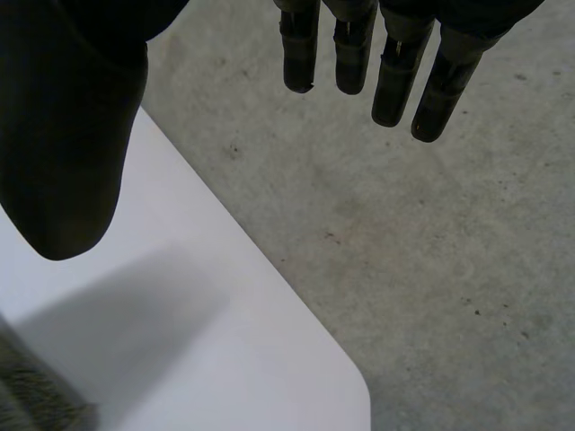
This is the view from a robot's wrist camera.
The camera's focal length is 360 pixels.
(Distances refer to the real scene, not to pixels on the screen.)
- line length the spot at (502,402) to the spot at (551,58): 50.8 cm
- line length the spot at (129,191) to the spot at (373,342): 44.0 cm
- line length the spot at (451,223) to the spot at (544,369): 26.6 cm
- greater camera distance (the spot at (373,342), the spot at (551,58)): the spot at (373,342)
- less depth (the spot at (129,191) vs the spot at (451,223)): the spot at (129,191)
